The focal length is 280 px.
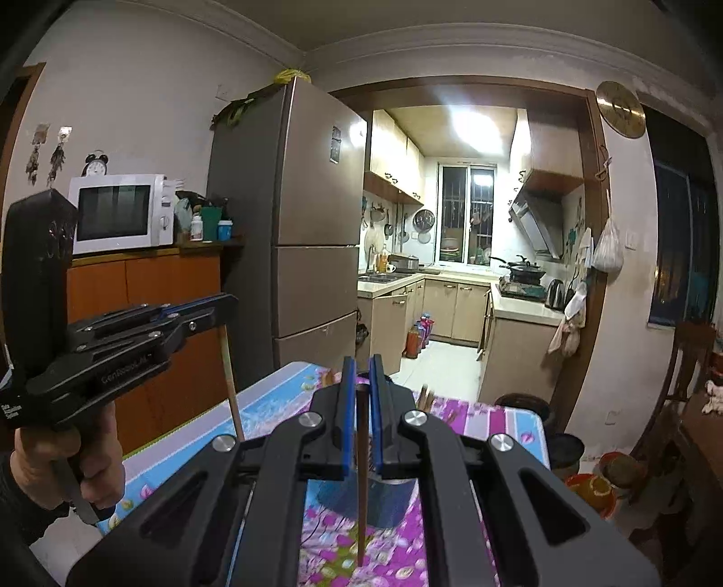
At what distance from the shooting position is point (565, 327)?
1.184 metres

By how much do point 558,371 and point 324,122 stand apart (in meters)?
1.883

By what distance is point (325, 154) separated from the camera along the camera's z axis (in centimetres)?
104.4

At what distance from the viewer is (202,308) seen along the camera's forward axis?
5.87 inches

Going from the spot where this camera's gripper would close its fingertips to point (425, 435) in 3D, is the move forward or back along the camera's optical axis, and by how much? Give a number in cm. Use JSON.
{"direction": "back", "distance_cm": 6.1}

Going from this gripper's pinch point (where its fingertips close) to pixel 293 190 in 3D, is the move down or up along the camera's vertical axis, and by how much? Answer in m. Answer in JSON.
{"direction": "up", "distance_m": 0.435}

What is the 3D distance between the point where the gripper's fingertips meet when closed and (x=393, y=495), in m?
0.268

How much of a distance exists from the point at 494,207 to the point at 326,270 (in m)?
2.902

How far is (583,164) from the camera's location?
1.101 meters

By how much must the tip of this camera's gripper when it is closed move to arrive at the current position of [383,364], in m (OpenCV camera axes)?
(0.161, 0.474, 1.974)

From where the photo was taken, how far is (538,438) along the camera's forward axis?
19.51 inches

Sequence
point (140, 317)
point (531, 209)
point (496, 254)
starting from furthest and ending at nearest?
point (496, 254) → point (531, 209) → point (140, 317)

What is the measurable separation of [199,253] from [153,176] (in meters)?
0.351

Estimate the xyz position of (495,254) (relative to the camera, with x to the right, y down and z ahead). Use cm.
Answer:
(168.5, -55.6, 321.5)

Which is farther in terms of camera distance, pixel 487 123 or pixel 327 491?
pixel 487 123

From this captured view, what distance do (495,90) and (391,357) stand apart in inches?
79.64

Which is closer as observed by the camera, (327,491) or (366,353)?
(327,491)

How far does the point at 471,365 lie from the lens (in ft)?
8.397

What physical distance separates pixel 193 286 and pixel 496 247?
10.887 feet

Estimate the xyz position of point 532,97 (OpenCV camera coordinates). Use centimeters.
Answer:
(96.0, -113.7, 102.5)

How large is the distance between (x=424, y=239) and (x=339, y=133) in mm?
2565

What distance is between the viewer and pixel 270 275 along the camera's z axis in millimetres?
983

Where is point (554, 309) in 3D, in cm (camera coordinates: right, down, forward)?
(132.5, 7.3, 158.4)

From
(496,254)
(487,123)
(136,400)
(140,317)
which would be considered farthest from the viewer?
(496,254)

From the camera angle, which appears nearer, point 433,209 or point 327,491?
point 327,491

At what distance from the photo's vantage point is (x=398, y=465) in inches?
2.50

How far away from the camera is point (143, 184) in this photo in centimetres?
60.7
